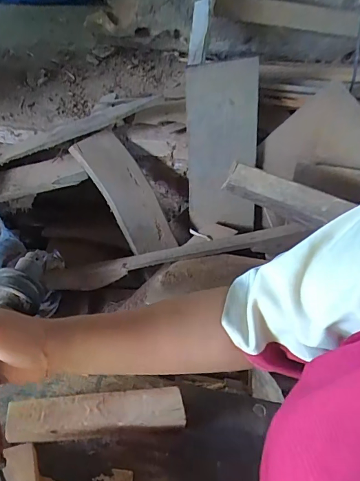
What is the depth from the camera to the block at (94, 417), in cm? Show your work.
Edge pixels: (4, 424), (183, 406)
Real size across the view: about 22.7 cm
Size in pixels = sqrt((183 - 4)^2 + (424 - 406)^2) = 180 px
Focal length: about 380 px
Depth = focal length * real size / size in pixels = 380 * 22.7 / 180 = 47.9 cm
